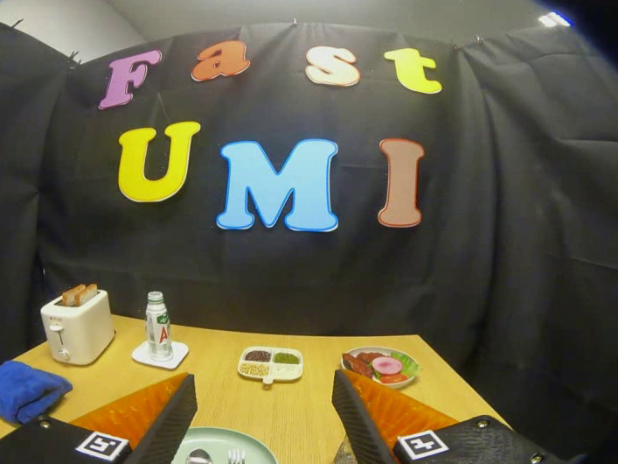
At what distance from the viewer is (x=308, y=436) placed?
1.249 feet

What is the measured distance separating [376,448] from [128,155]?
3.712ft

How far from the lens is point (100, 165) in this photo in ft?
2.86

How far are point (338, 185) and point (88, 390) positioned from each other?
0.92 m

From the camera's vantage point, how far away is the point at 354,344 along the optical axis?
0.80m

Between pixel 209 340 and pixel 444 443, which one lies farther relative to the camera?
pixel 209 340

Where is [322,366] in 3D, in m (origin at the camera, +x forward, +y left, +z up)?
(0.657, -0.047, -0.388)

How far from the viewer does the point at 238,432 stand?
340 millimetres

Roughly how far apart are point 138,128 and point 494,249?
1385 millimetres

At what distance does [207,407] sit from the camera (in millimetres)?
434

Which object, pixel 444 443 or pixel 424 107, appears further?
pixel 424 107

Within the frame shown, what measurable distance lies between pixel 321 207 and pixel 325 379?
55.4 centimetres

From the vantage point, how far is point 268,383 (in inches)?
21.10

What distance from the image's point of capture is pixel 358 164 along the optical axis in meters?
0.88

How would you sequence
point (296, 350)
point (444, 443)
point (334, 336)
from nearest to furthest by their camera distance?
point (444, 443), point (296, 350), point (334, 336)

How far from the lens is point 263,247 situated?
866 mm

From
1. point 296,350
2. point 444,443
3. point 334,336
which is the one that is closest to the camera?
point 444,443

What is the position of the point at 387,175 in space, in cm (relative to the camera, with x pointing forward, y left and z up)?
(87.9, -25.4, 20.8)

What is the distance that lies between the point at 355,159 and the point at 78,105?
1.25m

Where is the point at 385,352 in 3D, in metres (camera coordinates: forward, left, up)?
(0.707, -0.222, -0.368)

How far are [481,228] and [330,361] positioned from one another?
70.6cm

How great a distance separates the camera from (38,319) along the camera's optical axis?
2.854 feet
